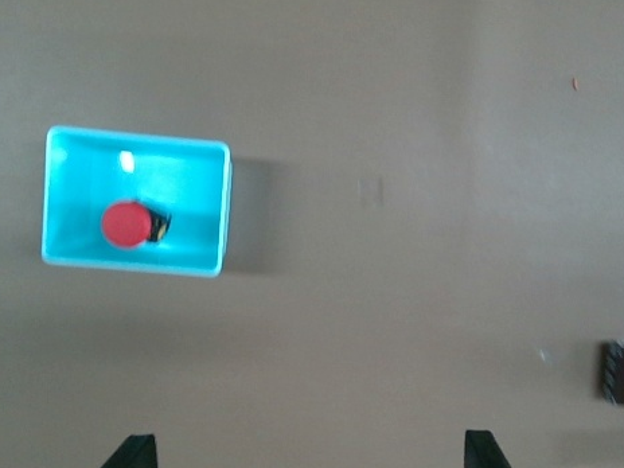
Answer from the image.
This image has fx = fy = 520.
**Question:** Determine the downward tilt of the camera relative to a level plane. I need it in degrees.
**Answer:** 86

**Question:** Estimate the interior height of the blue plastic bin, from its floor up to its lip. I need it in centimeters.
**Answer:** 6.7

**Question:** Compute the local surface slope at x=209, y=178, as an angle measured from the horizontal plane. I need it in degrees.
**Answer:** 2

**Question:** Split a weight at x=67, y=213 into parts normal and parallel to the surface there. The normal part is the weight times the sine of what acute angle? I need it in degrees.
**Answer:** 5

